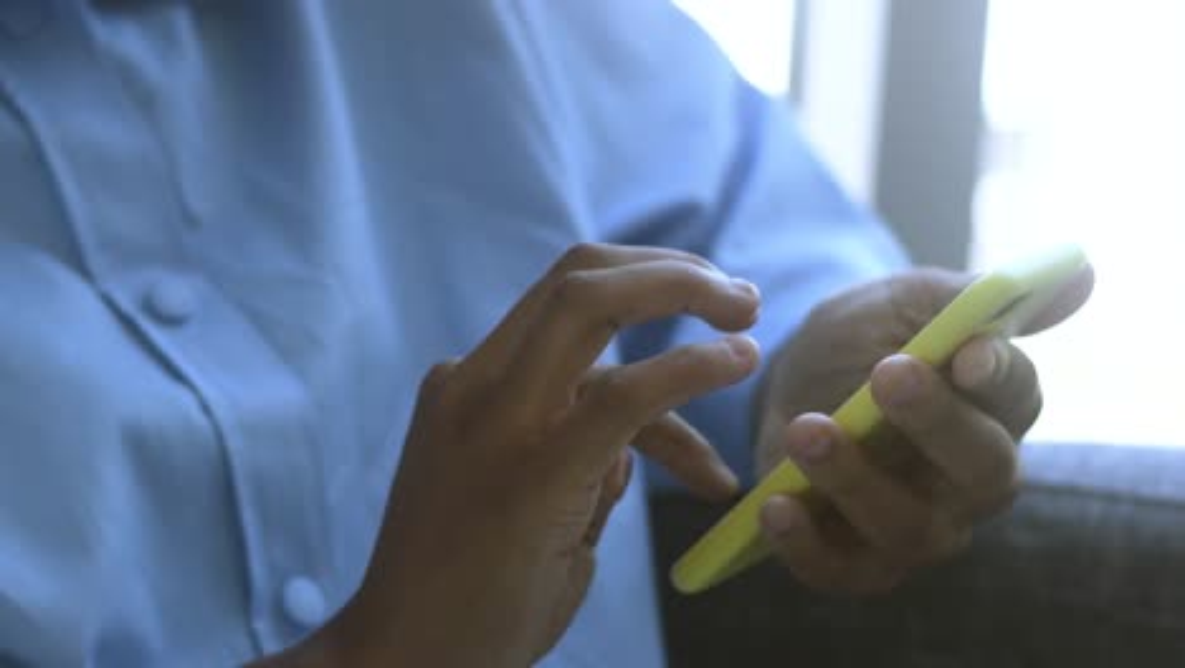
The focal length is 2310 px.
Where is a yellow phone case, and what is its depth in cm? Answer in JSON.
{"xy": [859, 408], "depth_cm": 63.2}
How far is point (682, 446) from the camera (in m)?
0.701
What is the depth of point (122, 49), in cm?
68.8
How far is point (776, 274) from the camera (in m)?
0.844
